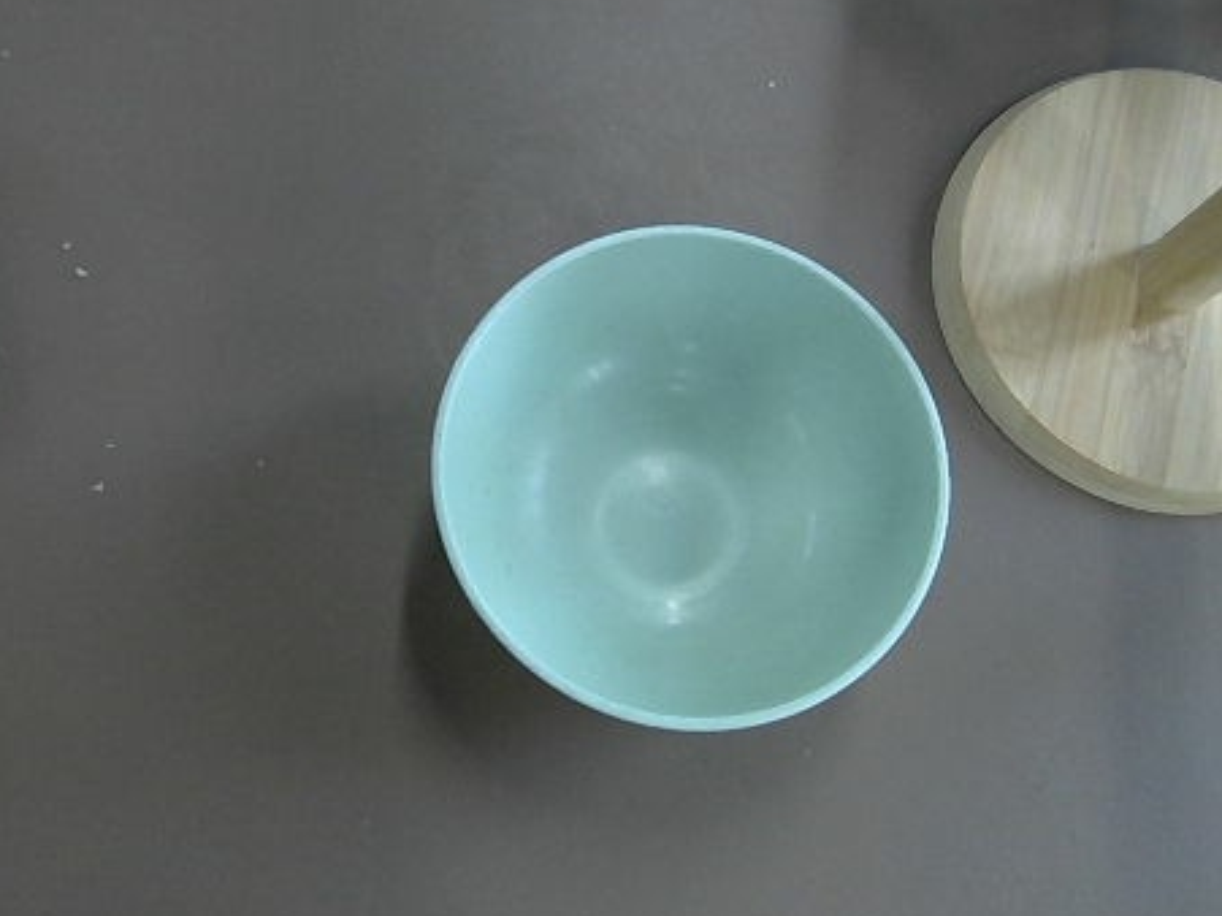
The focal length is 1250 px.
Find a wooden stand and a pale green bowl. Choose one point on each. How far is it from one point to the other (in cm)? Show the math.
Wooden stand: pixel (1163, 275), depth ≈ 38.1 cm
Pale green bowl: pixel (694, 483), depth ≈ 36.7 cm
Gap across the image ≈ 15.7 cm
Depth gap = 38.1 − 36.7 = 1.4 cm
Total distance = √(gap across the image² + depth gap²) = √(15.7² + 1.4²) = 15.8 cm
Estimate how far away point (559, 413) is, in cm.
35.7
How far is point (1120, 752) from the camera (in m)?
0.371
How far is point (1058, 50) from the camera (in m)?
0.426
